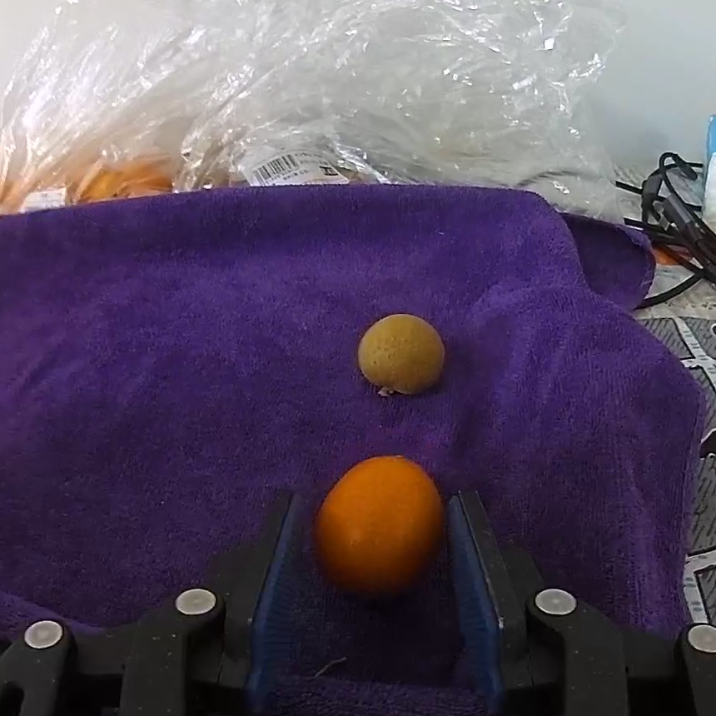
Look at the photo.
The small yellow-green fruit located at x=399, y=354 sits 6.5 in from the camera.
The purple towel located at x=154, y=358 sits 7.8 in from the camera.
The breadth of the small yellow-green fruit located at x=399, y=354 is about 1.1 in.
